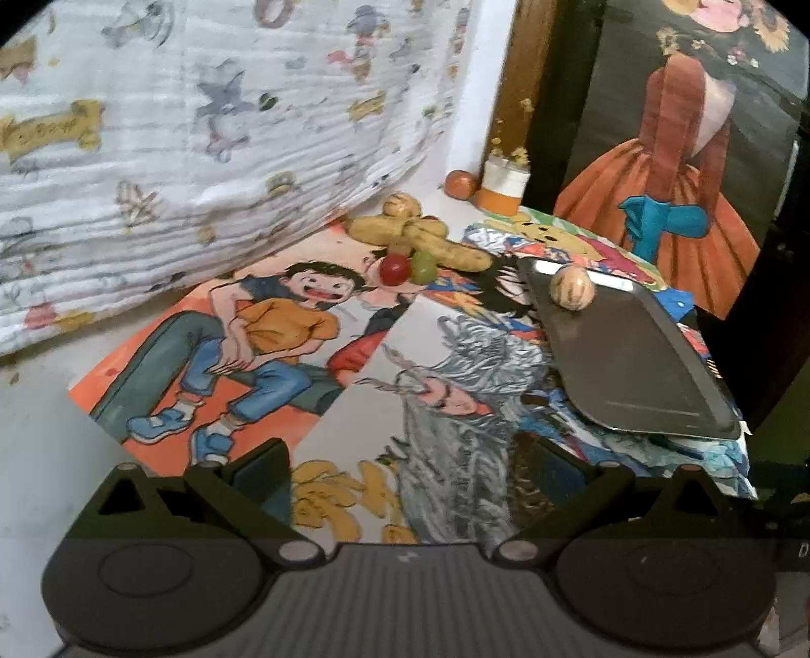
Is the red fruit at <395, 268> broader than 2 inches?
no
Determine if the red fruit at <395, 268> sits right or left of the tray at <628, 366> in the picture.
left
